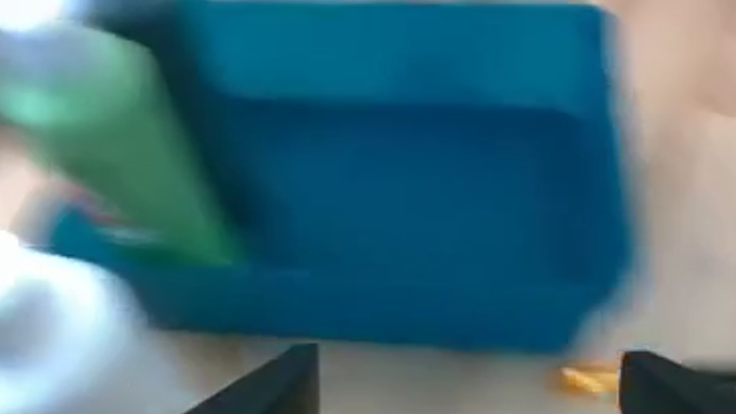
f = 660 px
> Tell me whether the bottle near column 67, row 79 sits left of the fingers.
Yes
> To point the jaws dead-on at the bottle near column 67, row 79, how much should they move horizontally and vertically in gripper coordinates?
Go 0.12 m to the left and 0.04 m up.
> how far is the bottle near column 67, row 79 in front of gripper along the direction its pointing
Close to 0.13 m.
